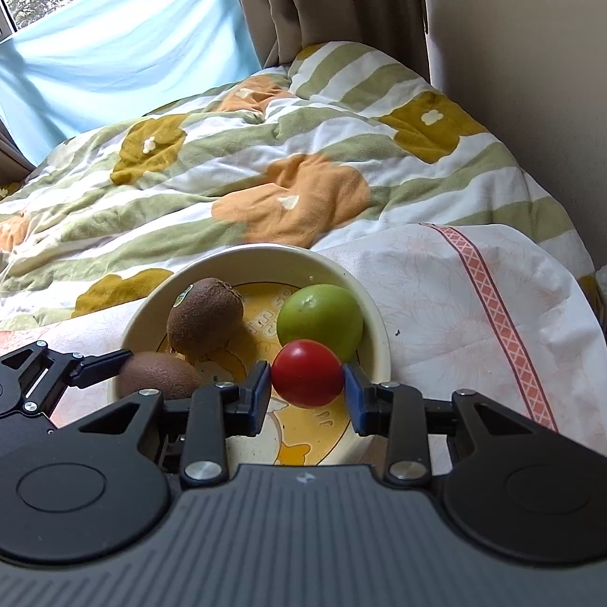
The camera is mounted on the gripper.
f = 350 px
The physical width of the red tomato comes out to 2.9 centimetres.
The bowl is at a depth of 27.7 centimetres.
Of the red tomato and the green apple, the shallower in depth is the red tomato.
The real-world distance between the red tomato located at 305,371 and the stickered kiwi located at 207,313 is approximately 12.1 centimetres.
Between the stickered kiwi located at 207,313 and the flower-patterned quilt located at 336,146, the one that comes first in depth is the stickered kiwi.
